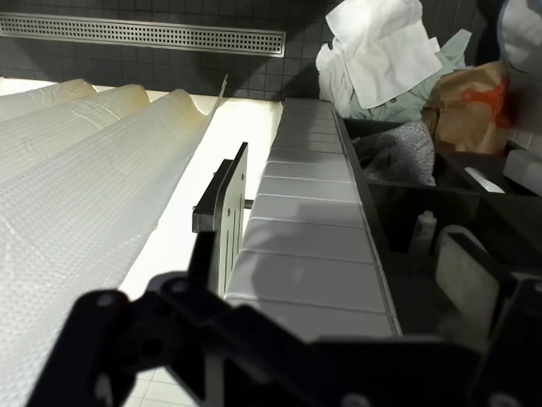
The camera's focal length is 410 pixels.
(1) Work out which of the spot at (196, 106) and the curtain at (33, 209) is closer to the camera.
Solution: the curtain at (33, 209)
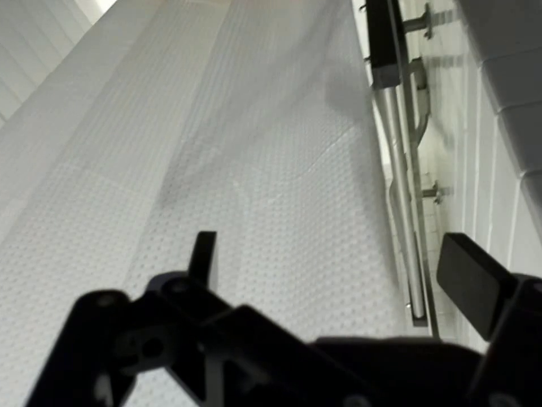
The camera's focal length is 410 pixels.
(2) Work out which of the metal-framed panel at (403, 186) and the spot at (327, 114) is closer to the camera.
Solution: the spot at (327, 114)
